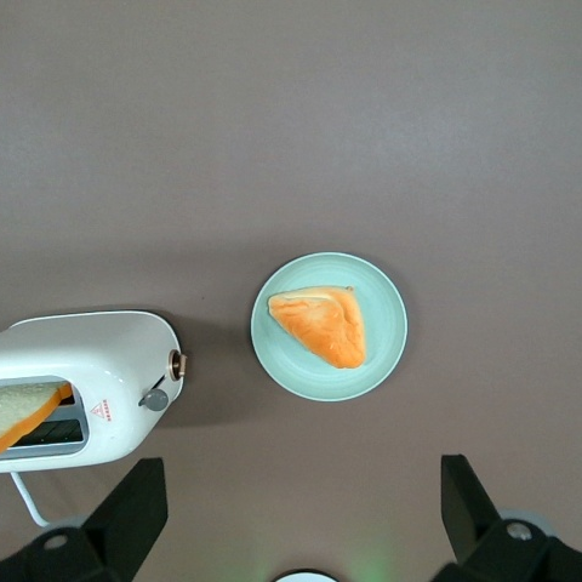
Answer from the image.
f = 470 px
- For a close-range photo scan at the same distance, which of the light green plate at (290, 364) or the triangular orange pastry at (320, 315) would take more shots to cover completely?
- The light green plate.
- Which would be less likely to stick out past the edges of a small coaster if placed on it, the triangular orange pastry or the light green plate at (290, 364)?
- The triangular orange pastry.
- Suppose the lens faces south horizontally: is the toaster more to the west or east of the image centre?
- East.
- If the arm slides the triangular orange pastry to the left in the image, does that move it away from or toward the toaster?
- Toward.
